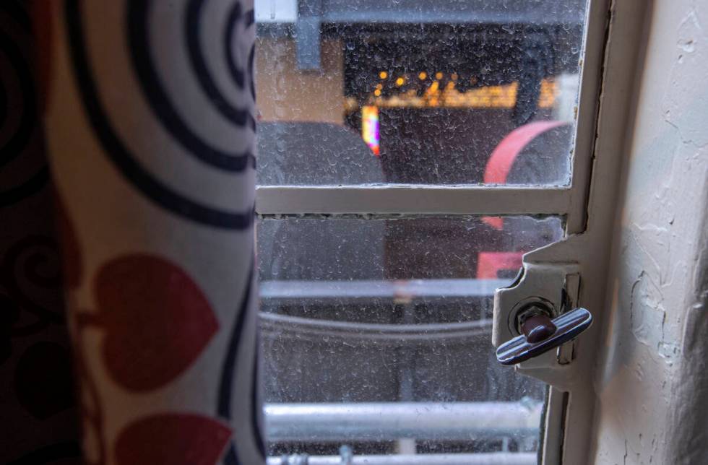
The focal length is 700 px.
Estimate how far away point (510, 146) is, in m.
0.557
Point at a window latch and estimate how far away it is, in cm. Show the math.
Position in the image: (542, 332)
Opposite edges: (496, 353), (588, 311)
Apparent size = √((588 − 496)² + (353 − 311)²) = 101 px
Real size ≈ 7.0 cm
Depth = focal length × real size / apparent size = 700 × 7.0 / 101 = 48.5 cm
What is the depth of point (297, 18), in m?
0.546
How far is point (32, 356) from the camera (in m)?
0.404
